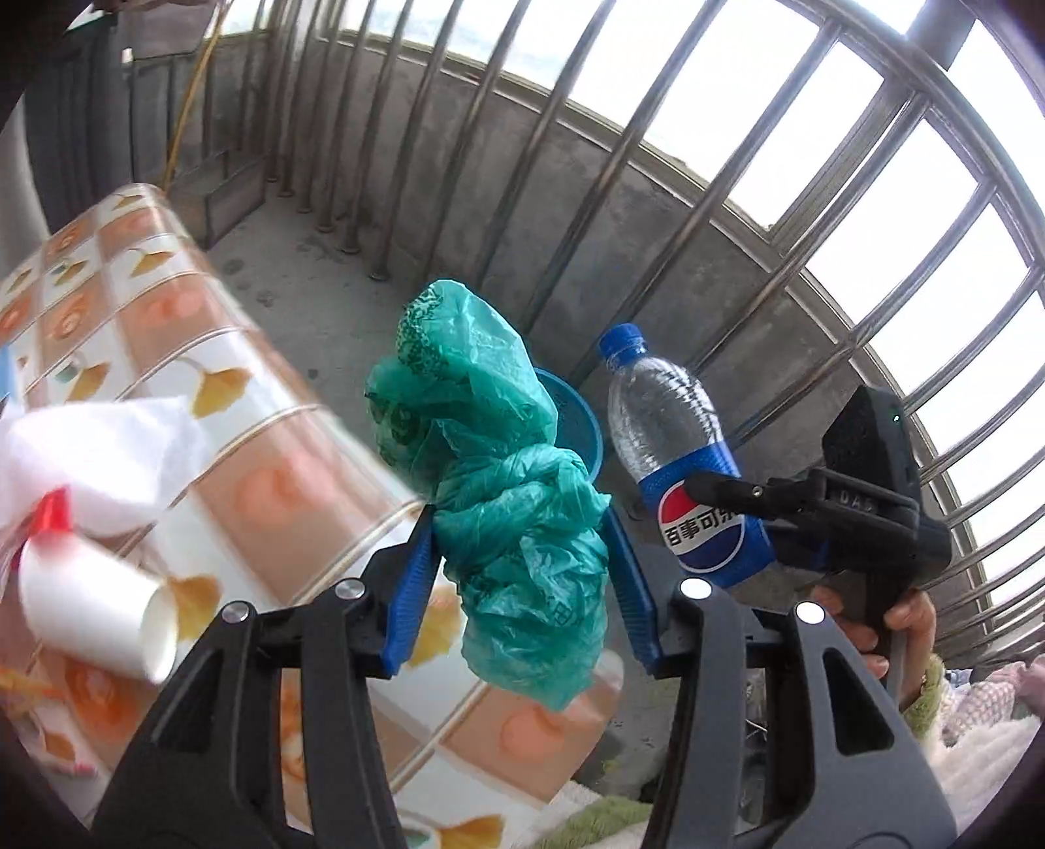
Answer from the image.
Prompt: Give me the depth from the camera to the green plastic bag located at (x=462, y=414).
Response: 11 cm or so.

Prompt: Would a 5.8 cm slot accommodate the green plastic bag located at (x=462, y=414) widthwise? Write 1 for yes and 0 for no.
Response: 1

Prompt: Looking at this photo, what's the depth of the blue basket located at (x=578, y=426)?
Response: Looks like 72 cm.

